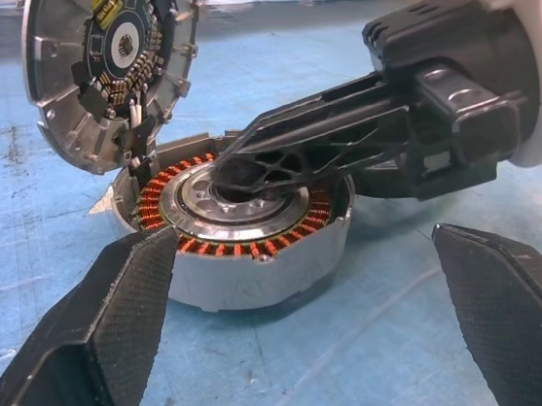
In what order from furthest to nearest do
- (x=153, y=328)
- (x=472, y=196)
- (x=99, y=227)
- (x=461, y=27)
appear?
(x=472, y=196)
(x=99, y=227)
(x=461, y=27)
(x=153, y=328)

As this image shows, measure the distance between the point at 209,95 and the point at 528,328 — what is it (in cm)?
30.0

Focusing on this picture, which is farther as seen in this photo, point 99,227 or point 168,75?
point 99,227

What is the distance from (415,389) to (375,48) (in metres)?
0.11

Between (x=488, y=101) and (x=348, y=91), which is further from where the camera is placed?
(x=348, y=91)

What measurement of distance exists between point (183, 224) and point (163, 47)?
6.7cm

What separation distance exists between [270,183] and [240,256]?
31 mm

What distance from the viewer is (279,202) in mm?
144

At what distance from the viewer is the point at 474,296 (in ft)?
0.27

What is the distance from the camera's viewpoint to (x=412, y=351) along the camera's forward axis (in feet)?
0.42

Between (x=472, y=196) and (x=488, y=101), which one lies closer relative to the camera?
(x=488, y=101)

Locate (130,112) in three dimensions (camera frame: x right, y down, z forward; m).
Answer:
(-0.051, -0.033, 0.140)

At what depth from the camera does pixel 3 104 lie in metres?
0.30

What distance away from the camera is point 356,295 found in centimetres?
14.7

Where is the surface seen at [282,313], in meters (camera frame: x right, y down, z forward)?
(0.004, 0.041, 0.139)

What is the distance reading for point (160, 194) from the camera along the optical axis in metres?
0.15

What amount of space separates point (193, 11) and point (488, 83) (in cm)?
10.5

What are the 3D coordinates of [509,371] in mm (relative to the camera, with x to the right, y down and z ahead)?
(45, 32, 70)

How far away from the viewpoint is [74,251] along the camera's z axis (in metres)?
0.16

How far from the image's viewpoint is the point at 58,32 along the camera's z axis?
0.317 feet

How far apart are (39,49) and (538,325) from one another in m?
0.12

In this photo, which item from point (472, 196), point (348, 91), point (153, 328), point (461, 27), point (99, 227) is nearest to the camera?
point (153, 328)

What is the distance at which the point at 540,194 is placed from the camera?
0.21 meters
